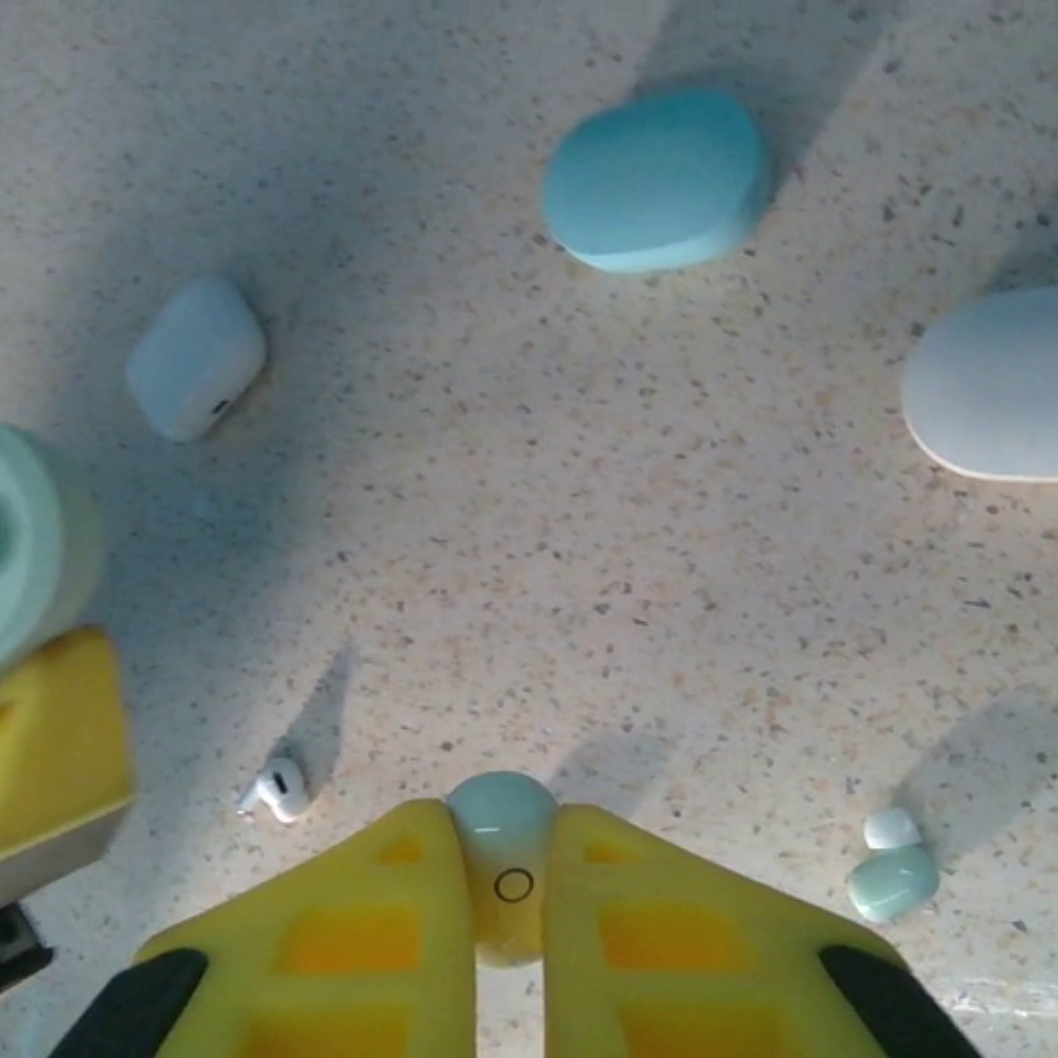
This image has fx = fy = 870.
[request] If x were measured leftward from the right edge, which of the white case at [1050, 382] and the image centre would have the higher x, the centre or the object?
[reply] The centre.
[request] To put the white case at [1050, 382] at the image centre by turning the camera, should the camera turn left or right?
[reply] Right.
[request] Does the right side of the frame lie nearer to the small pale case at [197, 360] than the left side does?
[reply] No.
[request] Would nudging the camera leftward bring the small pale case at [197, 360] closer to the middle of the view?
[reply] Yes.
